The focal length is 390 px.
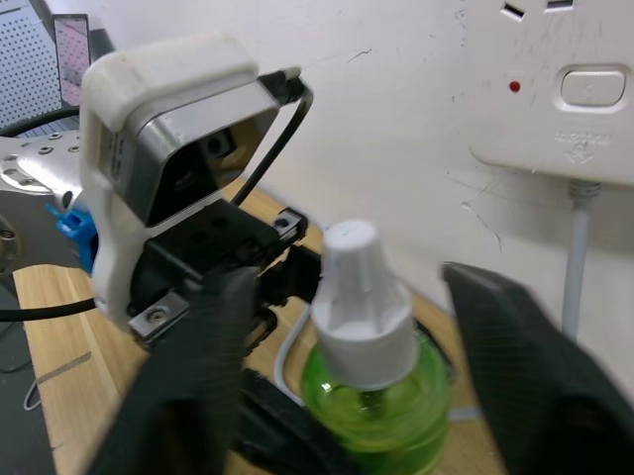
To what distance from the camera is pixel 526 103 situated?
15.1 cm

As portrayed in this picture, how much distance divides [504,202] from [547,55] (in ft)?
0.364

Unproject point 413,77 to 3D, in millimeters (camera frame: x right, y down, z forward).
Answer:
(63, -105, 251)

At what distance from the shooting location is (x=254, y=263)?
0.444 feet

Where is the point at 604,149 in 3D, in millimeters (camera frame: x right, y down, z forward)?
(106, -32, 140)

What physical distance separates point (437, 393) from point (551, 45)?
12.6 centimetres

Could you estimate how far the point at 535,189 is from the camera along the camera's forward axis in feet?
0.698

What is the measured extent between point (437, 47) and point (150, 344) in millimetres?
222

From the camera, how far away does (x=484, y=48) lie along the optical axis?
15.2 centimetres

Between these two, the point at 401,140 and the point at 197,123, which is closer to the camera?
the point at 197,123

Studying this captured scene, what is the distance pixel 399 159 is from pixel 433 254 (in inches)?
3.18

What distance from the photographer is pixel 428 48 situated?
23.4cm

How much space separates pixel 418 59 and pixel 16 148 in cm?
22.9

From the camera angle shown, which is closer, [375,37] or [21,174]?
[21,174]

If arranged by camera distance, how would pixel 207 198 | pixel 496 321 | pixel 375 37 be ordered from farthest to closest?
pixel 375 37 > pixel 207 198 > pixel 496 321

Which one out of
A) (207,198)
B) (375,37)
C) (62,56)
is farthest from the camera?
(62,56)

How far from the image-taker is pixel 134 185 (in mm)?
99

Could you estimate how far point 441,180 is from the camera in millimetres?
269

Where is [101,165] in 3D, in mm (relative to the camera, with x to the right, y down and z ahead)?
(-59, -20, 105)

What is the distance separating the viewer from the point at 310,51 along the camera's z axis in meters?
0.320

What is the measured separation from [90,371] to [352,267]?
34.7 centimetres

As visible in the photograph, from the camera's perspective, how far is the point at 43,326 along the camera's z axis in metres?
0.397

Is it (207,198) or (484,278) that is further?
(207,198)
